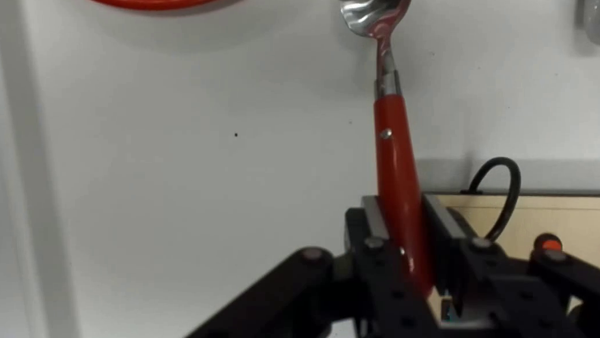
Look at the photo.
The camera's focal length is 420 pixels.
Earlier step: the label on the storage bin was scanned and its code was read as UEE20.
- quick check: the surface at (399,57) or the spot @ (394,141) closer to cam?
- the spot @ (394,141)
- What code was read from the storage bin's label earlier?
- The code read from the storage bin's label was UEE20.
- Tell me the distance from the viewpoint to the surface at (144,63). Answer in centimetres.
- around 28.7 cm
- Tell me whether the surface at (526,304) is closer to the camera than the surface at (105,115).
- yes
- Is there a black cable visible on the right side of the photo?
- Yes, a curved black cable is visible on the right side.
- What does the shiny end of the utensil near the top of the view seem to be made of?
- It seems to be made of metal.
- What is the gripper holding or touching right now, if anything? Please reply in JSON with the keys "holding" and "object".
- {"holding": true, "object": "utensil with a red handle and a metal end"}
